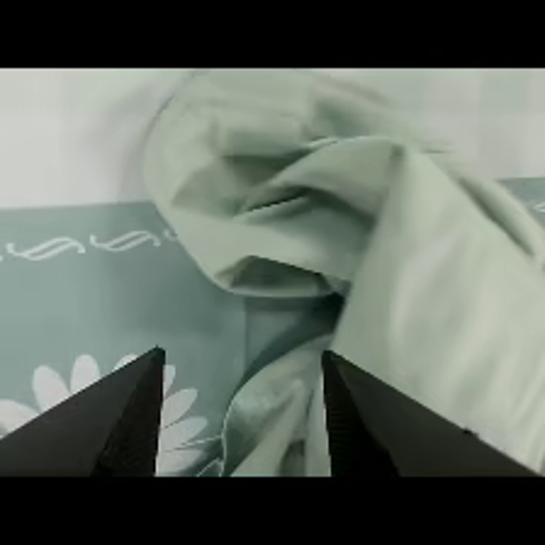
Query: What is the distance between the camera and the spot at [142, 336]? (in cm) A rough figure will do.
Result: About 29 cm
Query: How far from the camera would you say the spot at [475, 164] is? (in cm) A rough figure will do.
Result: About 36 cm
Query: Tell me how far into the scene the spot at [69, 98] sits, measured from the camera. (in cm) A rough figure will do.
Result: About 25 cm
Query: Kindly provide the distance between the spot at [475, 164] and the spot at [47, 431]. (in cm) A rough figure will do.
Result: About 33 cm
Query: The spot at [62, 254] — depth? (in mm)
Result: About 263 mm
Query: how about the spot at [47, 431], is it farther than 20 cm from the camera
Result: No
